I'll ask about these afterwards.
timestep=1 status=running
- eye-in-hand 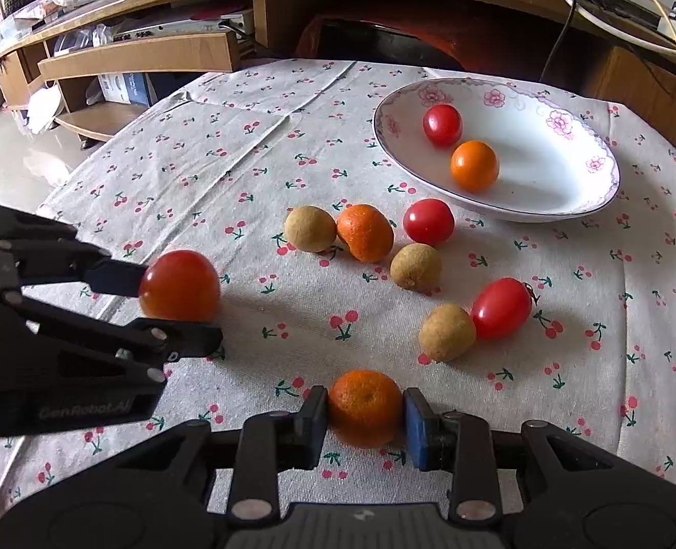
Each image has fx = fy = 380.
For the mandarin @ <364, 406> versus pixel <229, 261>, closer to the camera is the mandarin @ <364, 406>.
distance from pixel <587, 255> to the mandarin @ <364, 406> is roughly eighteen centimetres
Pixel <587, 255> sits twenty centimetres from the camera.
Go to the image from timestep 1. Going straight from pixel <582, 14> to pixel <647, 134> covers thirteen centimetres.
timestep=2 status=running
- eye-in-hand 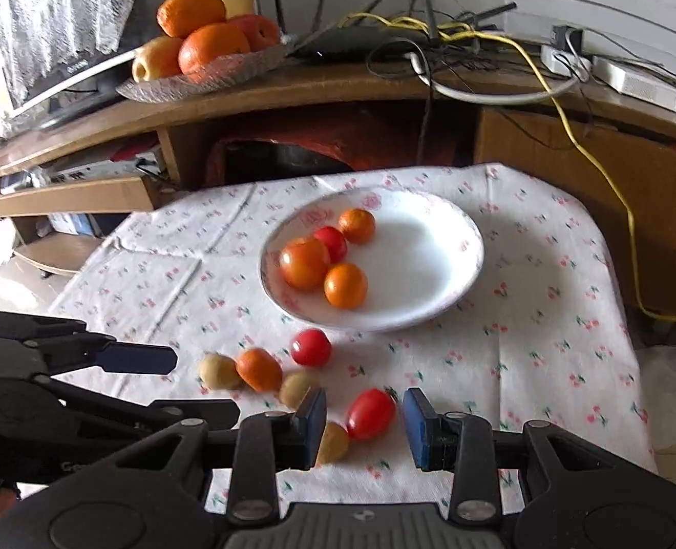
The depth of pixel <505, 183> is thirty-six centimetres.
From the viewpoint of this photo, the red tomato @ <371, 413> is twenty-one centimetres away.
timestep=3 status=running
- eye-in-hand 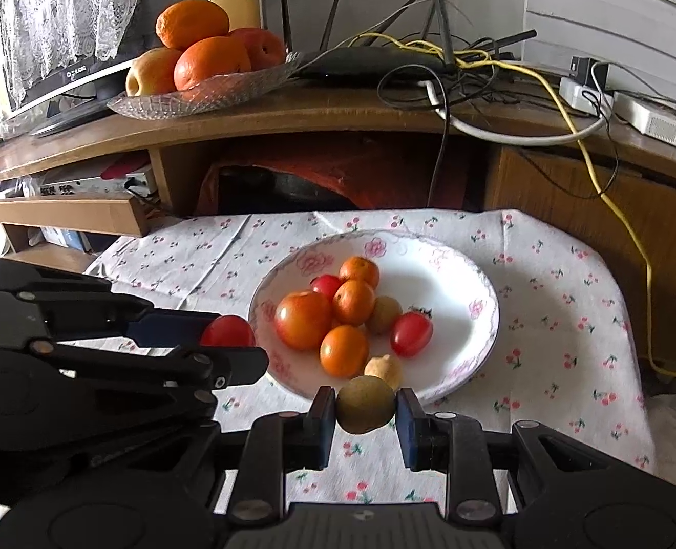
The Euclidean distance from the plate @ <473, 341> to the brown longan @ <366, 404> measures fourteen centimetres.
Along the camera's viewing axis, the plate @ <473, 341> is twenty-four centimetres out.
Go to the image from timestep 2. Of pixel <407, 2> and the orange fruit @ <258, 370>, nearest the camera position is the orange fruit @ <258, 370>.
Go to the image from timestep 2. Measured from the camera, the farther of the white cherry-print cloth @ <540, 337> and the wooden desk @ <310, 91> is the wooden desk.
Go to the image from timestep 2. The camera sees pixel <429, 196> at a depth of thirty-four centimetres.
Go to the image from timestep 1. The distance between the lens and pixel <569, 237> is twenty-one centimetres.
